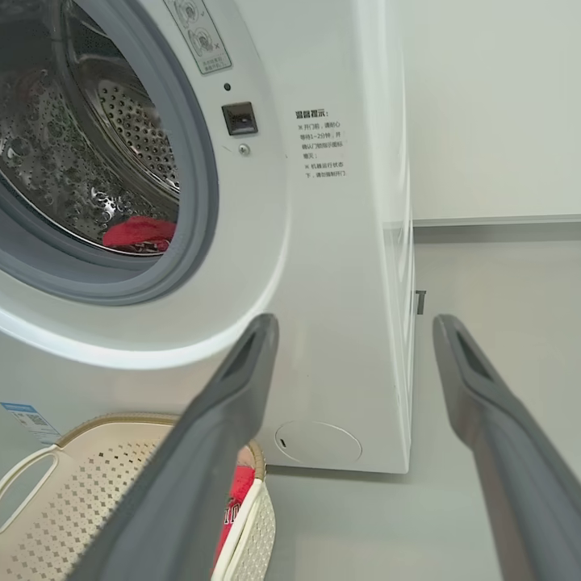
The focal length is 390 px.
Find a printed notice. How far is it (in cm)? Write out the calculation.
Pixel: (320, 131)
Endpoints: (300, 146), (344, 141)
Apparent span = √((344 − 300)² + (146 − 141)²) = 44 px
Actual span ≈ 2.9 cm
Distance from the camera = focal length × actual span ÷ apparent span = 390 × 2.9 ÷ 44 = 25.7 cm
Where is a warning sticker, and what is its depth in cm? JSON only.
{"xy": [22, 412], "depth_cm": 54.1}
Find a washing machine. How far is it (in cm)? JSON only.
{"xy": [19, 162], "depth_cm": 45.6}
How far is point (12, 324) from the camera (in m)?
0.433
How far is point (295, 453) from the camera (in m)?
0.495
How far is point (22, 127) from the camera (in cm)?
48.3
